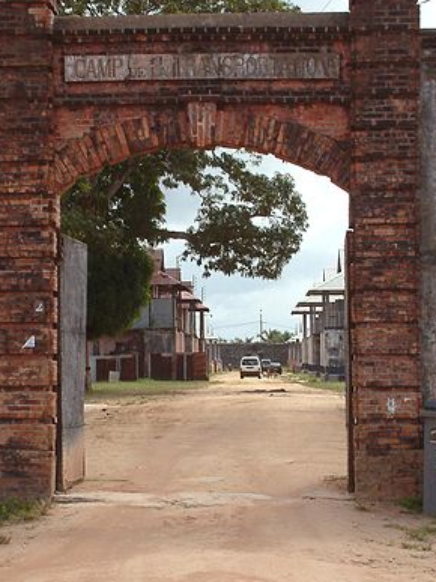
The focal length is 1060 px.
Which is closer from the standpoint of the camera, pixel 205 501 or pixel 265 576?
pixel 265 576

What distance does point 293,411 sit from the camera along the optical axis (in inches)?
1042

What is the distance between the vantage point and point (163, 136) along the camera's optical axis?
490 inches

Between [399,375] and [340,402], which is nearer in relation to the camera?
[399,375]

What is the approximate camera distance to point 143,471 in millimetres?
15186

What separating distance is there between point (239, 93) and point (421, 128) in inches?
84.4

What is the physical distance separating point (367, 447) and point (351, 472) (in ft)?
2.33

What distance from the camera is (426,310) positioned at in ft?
39.8

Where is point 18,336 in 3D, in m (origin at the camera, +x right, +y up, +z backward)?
(-2.27, -0.51, -12.15)

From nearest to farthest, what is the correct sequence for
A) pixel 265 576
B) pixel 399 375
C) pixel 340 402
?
pixel 265 576 → pixel 399 375 → pixel 340 402

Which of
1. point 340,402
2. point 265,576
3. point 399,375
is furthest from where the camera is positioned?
point 340,402

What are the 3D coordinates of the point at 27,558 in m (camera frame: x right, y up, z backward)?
(-1.66, -2.34, -9.35)

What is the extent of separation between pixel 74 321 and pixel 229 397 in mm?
19840

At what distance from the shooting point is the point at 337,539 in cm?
1008

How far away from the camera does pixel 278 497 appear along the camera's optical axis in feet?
41.4

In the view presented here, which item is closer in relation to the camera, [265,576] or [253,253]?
[265,576]

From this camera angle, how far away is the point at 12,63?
1229cm

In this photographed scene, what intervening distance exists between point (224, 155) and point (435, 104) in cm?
2188

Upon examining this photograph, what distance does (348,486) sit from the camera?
42.0ft

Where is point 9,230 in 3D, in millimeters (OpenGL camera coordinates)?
(-2396, 692, -12236)

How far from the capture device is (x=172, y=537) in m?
10.1

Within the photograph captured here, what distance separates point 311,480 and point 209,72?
545cm

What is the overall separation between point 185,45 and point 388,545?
613 cm
